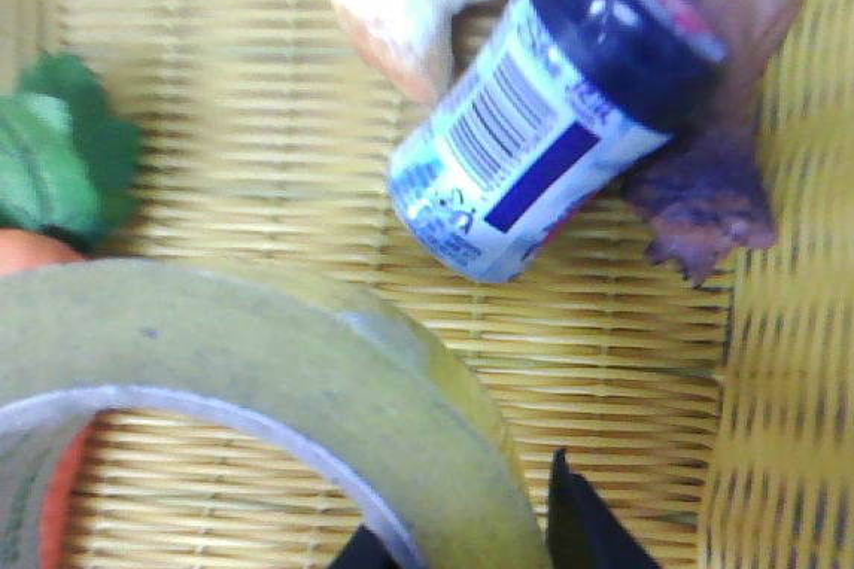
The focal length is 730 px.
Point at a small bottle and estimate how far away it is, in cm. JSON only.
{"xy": [582, 85], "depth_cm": 15.9}
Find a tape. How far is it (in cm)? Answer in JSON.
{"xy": [306, 365], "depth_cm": 8.3}
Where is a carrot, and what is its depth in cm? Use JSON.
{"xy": [24, 249], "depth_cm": 19.7}
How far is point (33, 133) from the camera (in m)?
0.188
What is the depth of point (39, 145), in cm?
19.1
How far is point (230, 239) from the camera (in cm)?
23.2
